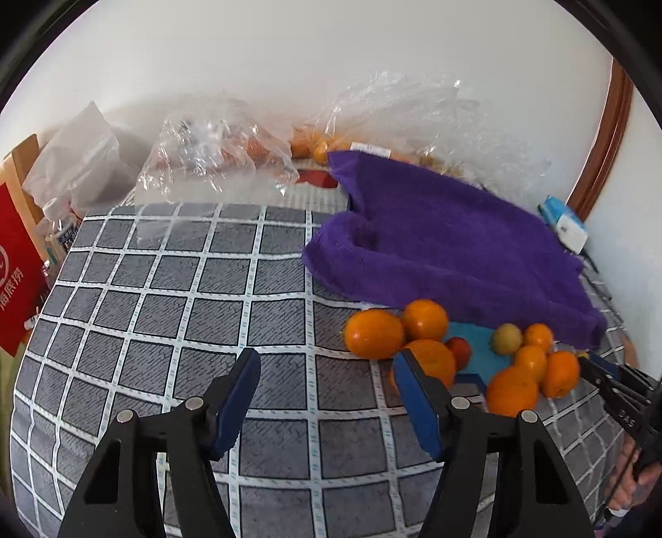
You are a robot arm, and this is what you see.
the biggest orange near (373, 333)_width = 4 cm.
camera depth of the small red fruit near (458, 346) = 15 cm.
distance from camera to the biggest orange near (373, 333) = 14 cm.
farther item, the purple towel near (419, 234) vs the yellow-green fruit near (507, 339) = The purple towel.
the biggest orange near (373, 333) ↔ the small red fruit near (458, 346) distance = 6 cm.
